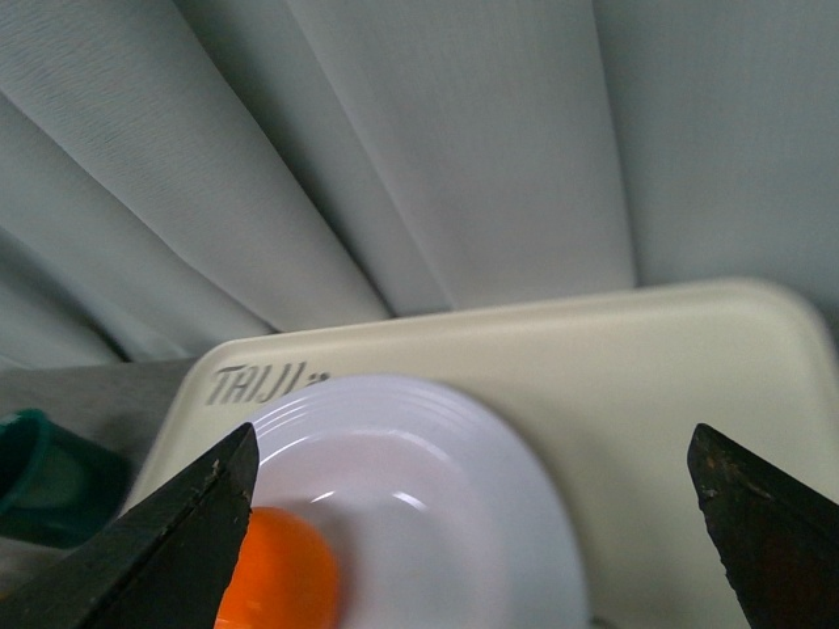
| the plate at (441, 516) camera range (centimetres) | 24.9 |
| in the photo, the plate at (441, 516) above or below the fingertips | below |
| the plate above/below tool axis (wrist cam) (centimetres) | 13.6 down |
